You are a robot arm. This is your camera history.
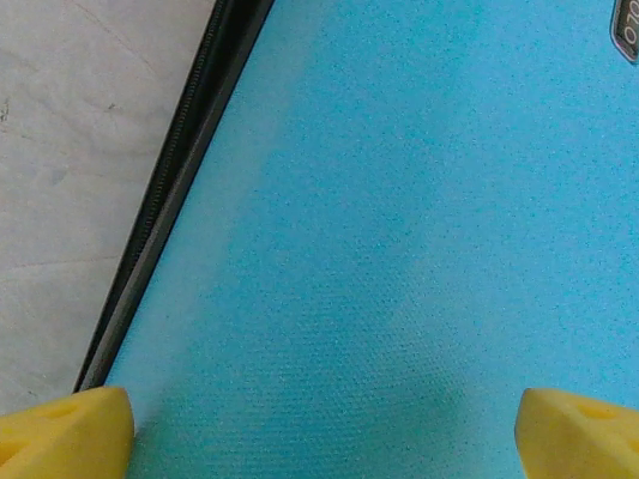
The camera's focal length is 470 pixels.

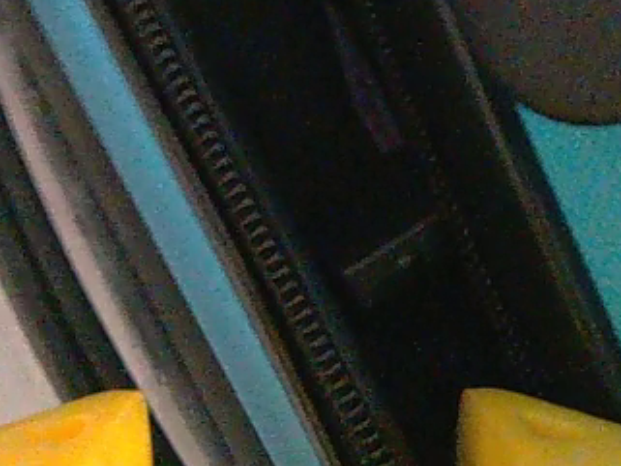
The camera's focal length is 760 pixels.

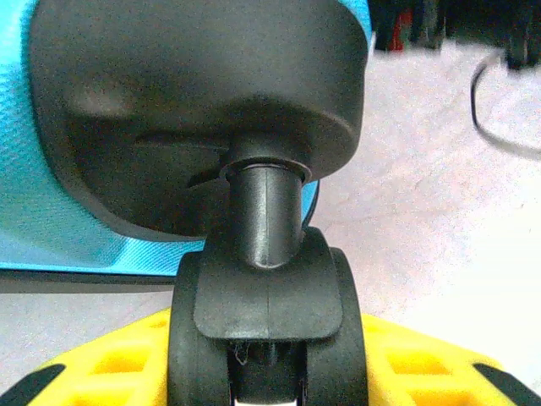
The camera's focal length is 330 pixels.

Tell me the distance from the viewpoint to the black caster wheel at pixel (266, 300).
around 2.5 inches
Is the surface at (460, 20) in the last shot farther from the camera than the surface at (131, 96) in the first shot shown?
no
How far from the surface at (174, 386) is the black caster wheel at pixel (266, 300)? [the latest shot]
around 0.9 inches
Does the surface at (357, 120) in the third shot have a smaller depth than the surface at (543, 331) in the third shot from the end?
yes
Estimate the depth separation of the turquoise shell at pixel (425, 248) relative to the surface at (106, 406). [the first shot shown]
around 1.2 inches
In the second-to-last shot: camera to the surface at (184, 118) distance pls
around 3.3 inches
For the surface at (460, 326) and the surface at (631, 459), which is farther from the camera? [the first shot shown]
the surface at (460, 326)
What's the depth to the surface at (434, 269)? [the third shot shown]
around 11.7 inches
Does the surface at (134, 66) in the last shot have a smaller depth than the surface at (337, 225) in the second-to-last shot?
yes
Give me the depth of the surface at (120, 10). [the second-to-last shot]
around 3.3 inches
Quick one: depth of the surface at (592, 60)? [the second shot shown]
around 2.5 inches
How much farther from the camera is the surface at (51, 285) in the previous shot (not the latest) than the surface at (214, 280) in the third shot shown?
1.3 inches
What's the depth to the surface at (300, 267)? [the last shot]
around 2.7 inches
